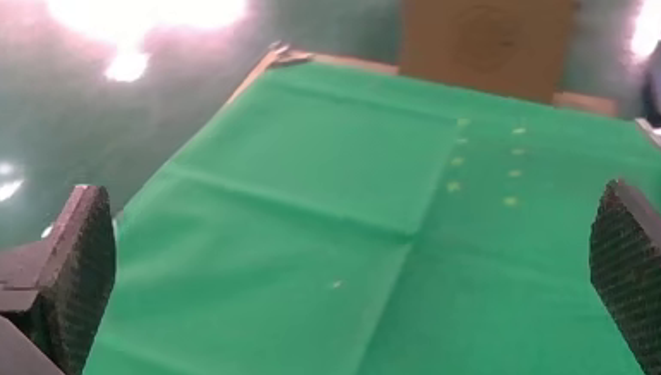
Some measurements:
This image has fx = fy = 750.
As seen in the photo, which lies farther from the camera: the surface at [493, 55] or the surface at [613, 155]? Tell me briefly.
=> the surface at [493, 55]
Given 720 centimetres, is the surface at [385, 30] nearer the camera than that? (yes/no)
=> yes
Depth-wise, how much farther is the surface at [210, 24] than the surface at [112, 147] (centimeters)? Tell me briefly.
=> About 73 centimetres.
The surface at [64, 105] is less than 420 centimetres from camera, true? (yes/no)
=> yes
